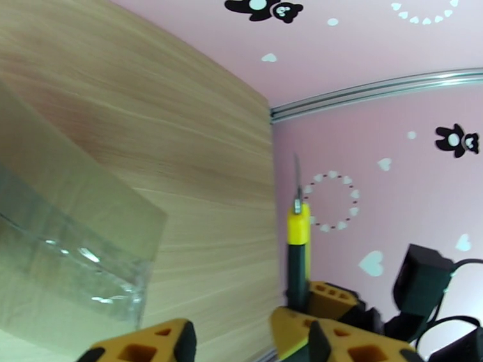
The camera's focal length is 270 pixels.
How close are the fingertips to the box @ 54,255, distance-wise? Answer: 0.125 meters.
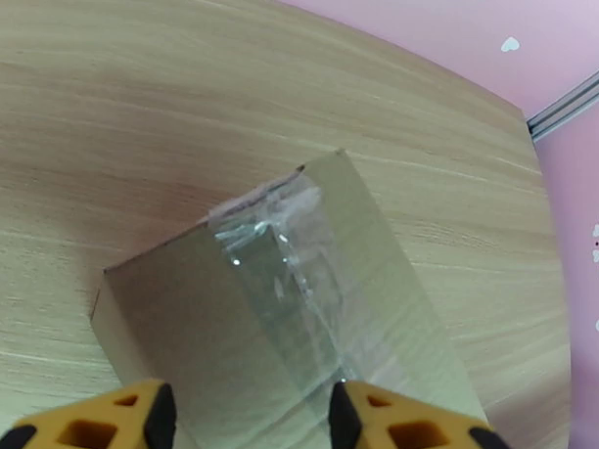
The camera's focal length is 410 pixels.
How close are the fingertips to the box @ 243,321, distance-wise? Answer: 0.061 meters.
